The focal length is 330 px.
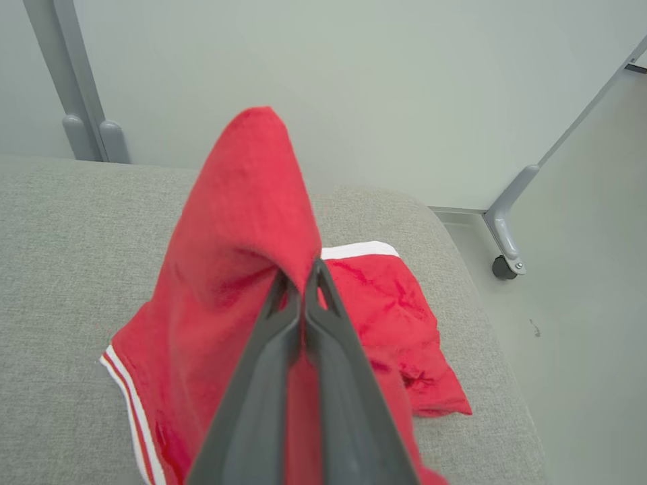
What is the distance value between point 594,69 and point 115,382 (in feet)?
3.065

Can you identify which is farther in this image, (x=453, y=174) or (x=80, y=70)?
(x=453, y=174)

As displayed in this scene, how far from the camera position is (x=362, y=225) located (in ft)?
1.273

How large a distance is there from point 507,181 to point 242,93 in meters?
0.681

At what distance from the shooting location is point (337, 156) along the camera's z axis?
2.430 ft

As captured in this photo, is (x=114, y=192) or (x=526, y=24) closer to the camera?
(x=114, y=192)

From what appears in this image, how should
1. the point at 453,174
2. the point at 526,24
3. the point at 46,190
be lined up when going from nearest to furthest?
the point at 46,190 → the point at 526,24 → the point at 453,174

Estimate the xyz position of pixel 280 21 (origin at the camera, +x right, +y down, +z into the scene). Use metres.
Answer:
(-0.068, -0.351, 0.517)

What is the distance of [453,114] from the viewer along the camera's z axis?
715mm

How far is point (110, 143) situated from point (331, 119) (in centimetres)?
44.9

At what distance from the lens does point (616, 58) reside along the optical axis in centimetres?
67.0

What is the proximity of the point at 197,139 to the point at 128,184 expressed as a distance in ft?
1.152

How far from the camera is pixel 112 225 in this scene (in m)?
0.292

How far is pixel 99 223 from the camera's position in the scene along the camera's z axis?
0.290 m

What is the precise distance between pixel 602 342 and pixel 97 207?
110.3 centimetres

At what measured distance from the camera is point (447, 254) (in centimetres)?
39.5

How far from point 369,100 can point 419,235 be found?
14.37 inches

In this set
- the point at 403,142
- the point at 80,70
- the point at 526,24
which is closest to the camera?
the point at 80,70

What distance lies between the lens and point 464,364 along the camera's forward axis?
306 mm

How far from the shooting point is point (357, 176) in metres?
0.785

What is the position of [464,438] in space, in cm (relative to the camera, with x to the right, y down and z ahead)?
(10.9, 15.3, 26.7)

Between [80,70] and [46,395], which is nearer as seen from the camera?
[46,395]

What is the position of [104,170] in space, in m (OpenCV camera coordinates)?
(-0.240, -0.079, 0.340)
